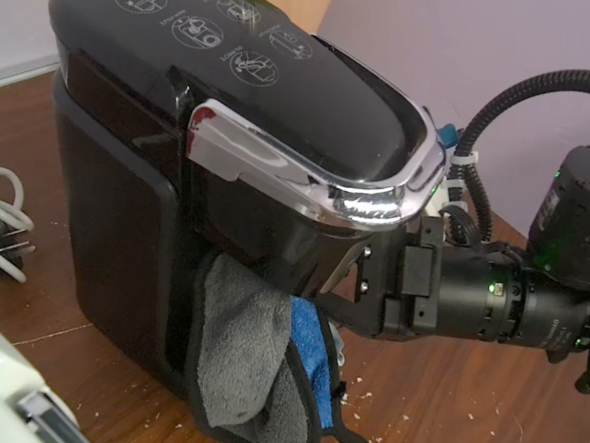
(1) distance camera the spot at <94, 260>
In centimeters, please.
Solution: 30.6 cm
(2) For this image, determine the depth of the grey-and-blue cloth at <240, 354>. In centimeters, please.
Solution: 24.0 cm
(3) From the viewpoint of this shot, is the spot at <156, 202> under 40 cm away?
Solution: yes
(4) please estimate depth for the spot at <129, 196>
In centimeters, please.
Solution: 24.8 cm
